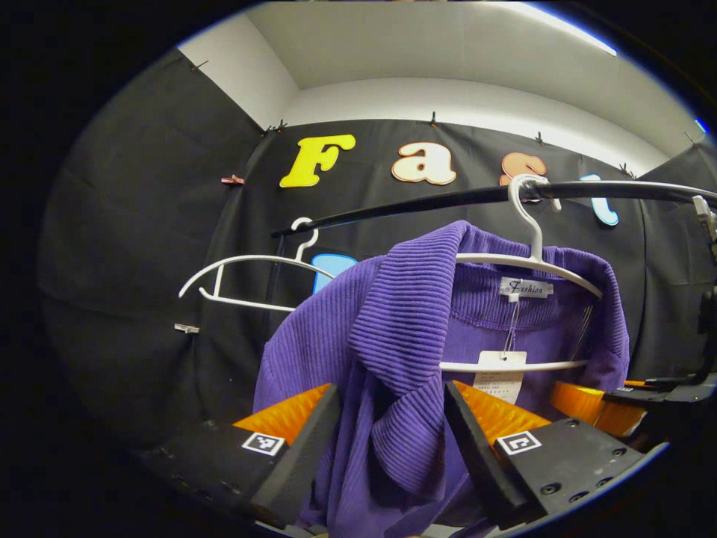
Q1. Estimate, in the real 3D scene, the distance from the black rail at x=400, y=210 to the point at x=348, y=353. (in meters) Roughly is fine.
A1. 0.20 m

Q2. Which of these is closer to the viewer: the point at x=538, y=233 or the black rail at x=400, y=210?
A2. the point at x=538, y=233

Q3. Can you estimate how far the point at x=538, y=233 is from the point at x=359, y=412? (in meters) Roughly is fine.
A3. 0.20 m

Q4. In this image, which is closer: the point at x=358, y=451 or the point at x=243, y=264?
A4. the point at x=358, y=451

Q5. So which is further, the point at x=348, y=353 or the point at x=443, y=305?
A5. the point at x=348, y=353

